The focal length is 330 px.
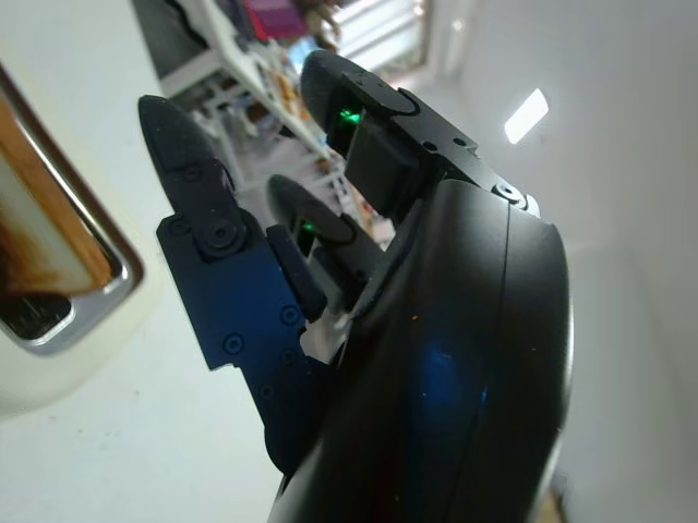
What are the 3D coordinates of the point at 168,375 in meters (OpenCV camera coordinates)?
(-0.211, 0.146, 0.404)

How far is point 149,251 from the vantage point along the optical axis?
228 millimetres

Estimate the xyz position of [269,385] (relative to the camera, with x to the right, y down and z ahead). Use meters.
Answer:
(-0.015, 0.027, 0.069)

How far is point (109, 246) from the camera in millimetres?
204

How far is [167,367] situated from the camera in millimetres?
409

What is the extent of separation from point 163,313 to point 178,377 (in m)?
0.09

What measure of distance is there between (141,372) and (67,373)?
25.4 cm

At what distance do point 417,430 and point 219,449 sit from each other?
48.5 cm

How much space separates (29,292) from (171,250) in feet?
0.43

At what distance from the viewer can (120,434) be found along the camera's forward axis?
323 mm

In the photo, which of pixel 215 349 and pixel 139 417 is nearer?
pixel 215 349

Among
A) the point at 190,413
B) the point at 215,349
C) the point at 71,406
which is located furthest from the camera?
the point at 190,413

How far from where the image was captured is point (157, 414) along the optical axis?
371mm

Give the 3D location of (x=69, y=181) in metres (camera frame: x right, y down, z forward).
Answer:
(-0.161, -0.045, 0.194)

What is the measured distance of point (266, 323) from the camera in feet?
0.24

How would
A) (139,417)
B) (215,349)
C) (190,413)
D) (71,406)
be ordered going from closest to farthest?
1. (215,349)
2. (71,406)
3. (139,417)
4. (190,413)

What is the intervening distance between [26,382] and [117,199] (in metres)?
0.12

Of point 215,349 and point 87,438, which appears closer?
point 215,349

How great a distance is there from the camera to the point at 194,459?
0.40 m

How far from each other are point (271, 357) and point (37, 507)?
320 mm

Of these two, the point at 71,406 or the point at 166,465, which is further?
the point at 166,465

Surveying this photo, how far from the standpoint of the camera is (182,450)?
38.5cm

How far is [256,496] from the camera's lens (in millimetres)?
474
